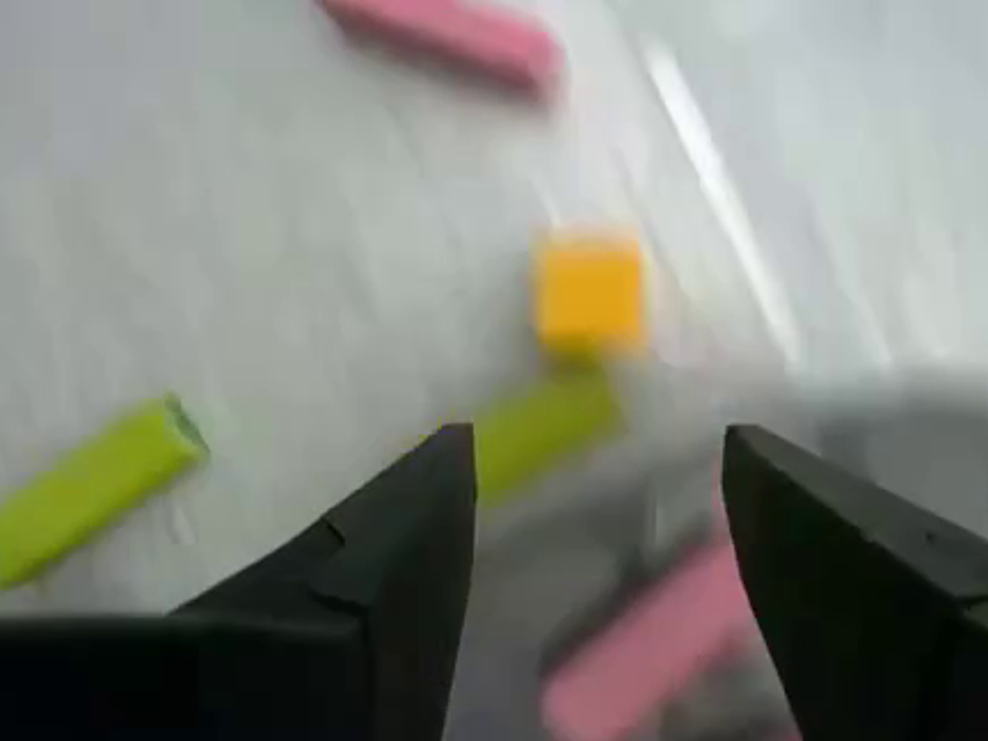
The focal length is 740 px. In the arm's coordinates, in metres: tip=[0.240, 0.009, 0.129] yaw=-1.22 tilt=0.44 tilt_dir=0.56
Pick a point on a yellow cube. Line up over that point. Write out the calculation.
Yellow cube: at (593, 296)
Going straight down, the gripper lands at: (601, 423)
Offset right in the picture ~ -0.002 m
Offset up in the picture ~ 0.038 m
Picture right, in the arm's axes = (cos(yaw), sin(yaw)) = (cos(-1.22), sin(-1.22)) = (0.344, -0.939)
Picture up, in the arm's axes = (-sin(yaw), cos(yaw)) = (0.939, 0.344)
Move = offset right * picture right + offset up * picture up = -0.002 * (0.344, -0.939) + 0.038 * (0.939, 0.344) = (0.035, 0.015) m
New position = tip + move = (0.240, 0.009) + (0.035, 0.015) = (0.275, 0.024) m
Distance to move = sqrt(0.035**2 + 0.015**2) = 0.038 m
Lined up before the move (within 0.02 m)? 0.038 >= 0.02, so no
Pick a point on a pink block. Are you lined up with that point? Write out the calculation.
Pink block: at (655, 643)
Going straight down, the gripper lands at: (601, 423)
Offset right in the picture ~ 0.016 m
Offset up in the picture ~ -0.064 m
Picture right, in the arm's axes = (cos(yaw), sin(yaw)) = (cos(-1.22), sin(-1.22)) = (0.344, -0.939)
Picture up, in the arm's axes = (-sin(yaw), cos(yaw)) = (0.939, 0.344)
Move = offset right * picture right + offset up * picture up = 0.016 * (0.344, -0.939) + (-0.064) * (0.939, 0.344) = (-0.055, -0.037) m
New position = tip + move = (0.240, 0.009) + (-0.055, -0.037) = (0.185, -0.028) m
Distance to move = sqrt((-0.055)**2 + (-0.037)**2) = 0.066 m
Lined up (within 0.02 m)? 0.066 >= 0.02, so no
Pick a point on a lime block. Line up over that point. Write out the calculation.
Lime block: at (540, 426)
Going straight down, the gripper lands at: (601, 423)
Offset right in the picture ~ -0.018 m
Offset up in the picture ~ -0.001 m
Picture right, in the arm's axes = (cos(yaw), sin(yaw)) = (cos(-1.22), sin(-1.22)) = (0.344, -0.939)
Picture up, in the arm's axes = (-sin(yaw), cos(yaw)) = (0.939, 0.344)
Move = offset right * picture right + offset up * picture up = -0.018 * (0.344, -0.939) + (-0.001) * (0.939, 0.344) = (-0.007, 0.017) m
New position = tip + move = (0.240, 0.009) + (-0.007, 0.017) = (0.233, 0.026) m
Distance to move = sqrt((-0.007)**2 + 0.017**2) = 0.018 m
Lined up before the move (within 0.02 m)? 0.018 < 0.02, so yes
